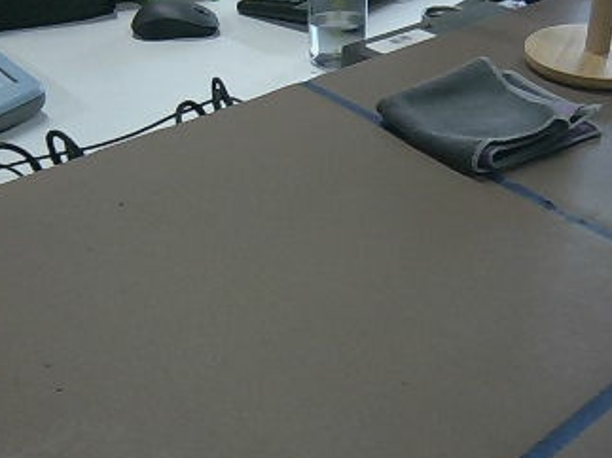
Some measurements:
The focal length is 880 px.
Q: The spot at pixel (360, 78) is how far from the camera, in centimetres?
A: Around 65.6 cm.
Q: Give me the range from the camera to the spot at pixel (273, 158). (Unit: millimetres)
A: Around 586 mm.
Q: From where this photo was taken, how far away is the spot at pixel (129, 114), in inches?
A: Around 35.4 in.
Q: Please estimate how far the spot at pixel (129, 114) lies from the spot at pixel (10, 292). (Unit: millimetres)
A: Around 418 mm.
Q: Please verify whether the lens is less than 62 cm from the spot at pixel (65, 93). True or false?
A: False.
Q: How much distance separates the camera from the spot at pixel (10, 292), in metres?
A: Around 0.510 m.
